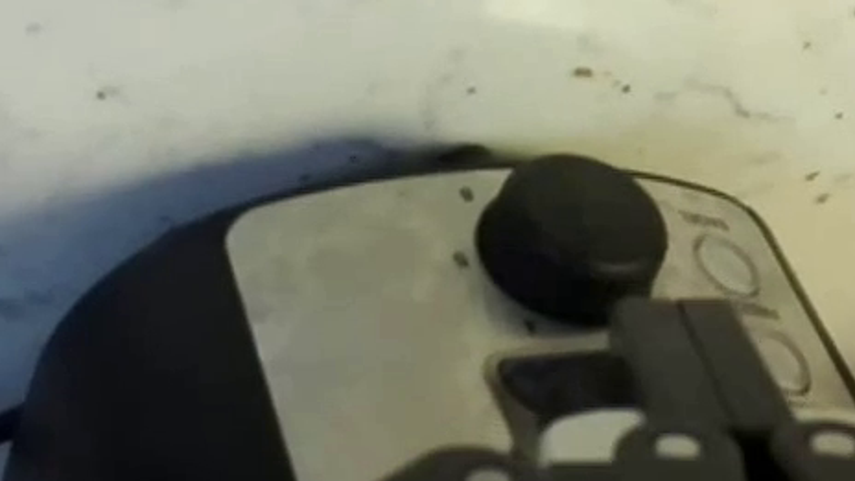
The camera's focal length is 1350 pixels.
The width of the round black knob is 2.8 cm.
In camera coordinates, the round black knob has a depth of 20.7 cm.
